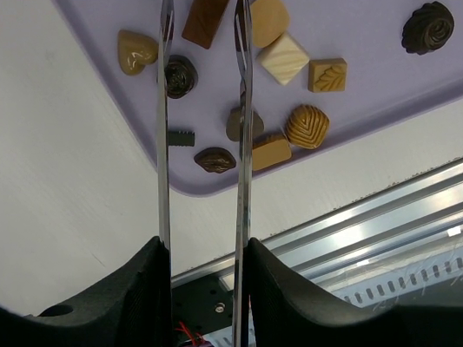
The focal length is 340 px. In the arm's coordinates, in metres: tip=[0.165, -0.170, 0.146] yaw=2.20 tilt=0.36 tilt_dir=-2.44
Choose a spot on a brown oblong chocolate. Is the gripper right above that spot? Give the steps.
Brown oblong chocolate: pixel (205, 16)
Spot straight below the gripper: (210, 141)
Offset right in the picture: about -0.003 m
Offset up in the picture: about 0.088 m
Picture right, in the arm's axes = (cos(yaw), sin(yaw)) = (cos(2.20), sin(2.20)) = (-0.589, 0.808)
Picture up, in the arm's axes = (-sin(yaw), cos(yaw)) = (-0.808, -0.589)
Move = offset right * picture right + offset up * picture up = -0.003 * (-0.589, 0.808) + 0.088 * (-0.808, -0.589) = (-0.069, -0.054) m
Target = tip + move = (0.165, -0.170) + (-0.069, -0.054) = (0.096, -0.224) m
Length of the move = sqrt((-0.069)^2 + (-0.054)^2) = 0.088 m
Lined up (within 0.02 m)? 0.088 >= 0.02, so no
